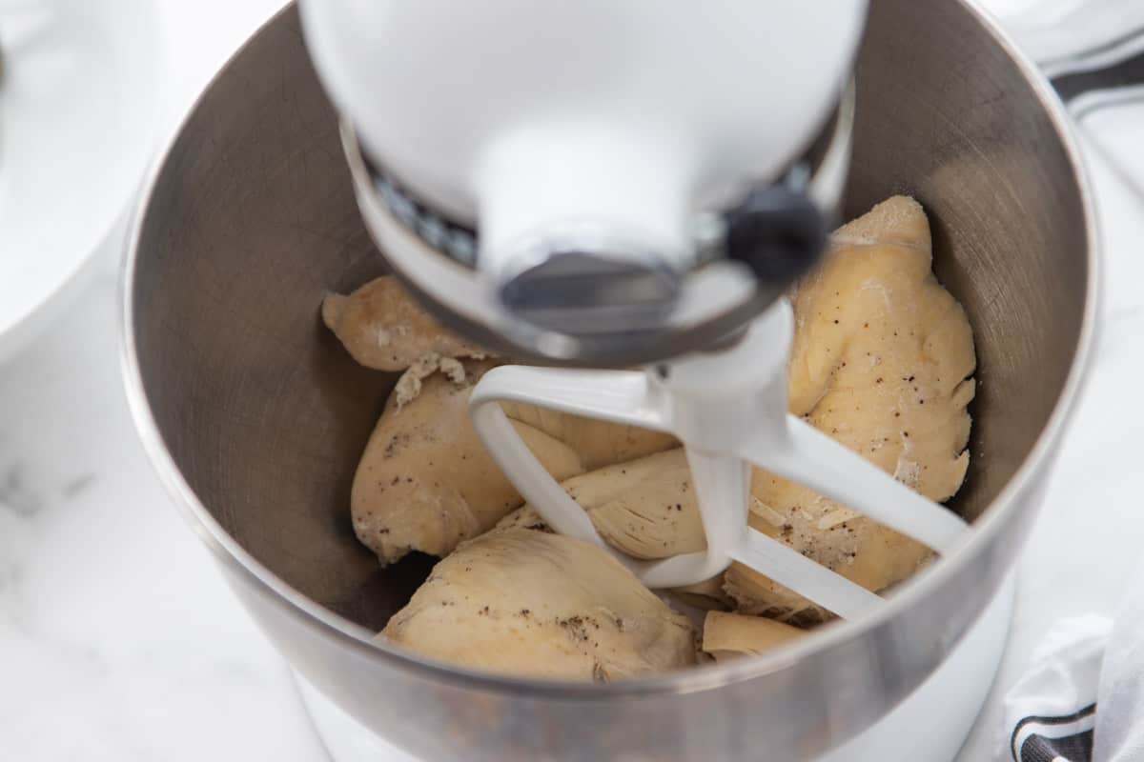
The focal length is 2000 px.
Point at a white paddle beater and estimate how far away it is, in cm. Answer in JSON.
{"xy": [716, 457], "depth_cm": 49.2}
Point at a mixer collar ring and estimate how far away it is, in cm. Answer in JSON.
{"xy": [502, 331], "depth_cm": 39.2}
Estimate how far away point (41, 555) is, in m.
0.65
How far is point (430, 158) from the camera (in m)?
0.38
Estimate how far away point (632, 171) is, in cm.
36.0
